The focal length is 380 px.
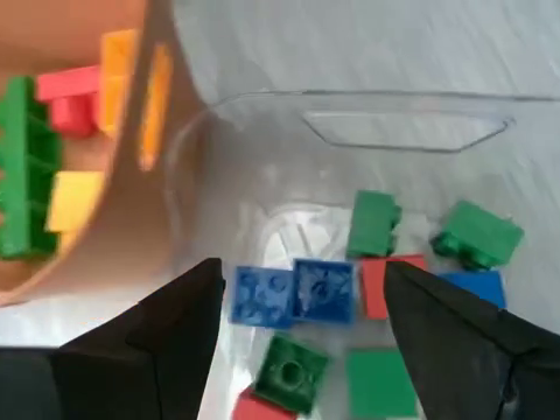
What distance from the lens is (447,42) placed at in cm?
25.8

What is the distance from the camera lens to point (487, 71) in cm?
24.9

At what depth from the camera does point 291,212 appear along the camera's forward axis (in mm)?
241

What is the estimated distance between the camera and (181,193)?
0.750 ft

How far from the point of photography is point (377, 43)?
0.264 metres

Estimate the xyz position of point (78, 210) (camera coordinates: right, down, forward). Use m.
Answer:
(-0.118, 0.000, 0.214)

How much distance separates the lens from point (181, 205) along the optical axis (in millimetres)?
232

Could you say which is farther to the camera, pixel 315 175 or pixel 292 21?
pixel 292 21

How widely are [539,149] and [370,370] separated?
16.5 cm

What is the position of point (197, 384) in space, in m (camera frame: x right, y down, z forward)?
(-0.018, 0.039, 0.082)

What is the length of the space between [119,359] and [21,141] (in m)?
0.248

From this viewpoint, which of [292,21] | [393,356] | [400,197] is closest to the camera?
[393,356]

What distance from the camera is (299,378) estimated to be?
0.193 metres

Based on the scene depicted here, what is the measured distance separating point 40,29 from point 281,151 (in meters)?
0.184

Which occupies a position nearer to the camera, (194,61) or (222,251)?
(222,251)

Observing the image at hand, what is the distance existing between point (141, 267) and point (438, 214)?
18.0 cm

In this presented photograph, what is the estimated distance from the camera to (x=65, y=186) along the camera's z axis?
0.219 metres
